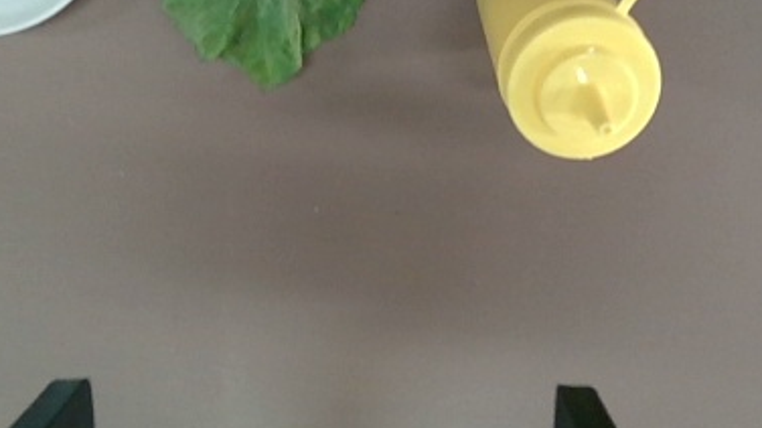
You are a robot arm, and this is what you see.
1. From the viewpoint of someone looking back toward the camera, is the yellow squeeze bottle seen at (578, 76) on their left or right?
left
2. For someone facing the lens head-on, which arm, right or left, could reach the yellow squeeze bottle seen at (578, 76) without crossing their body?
left
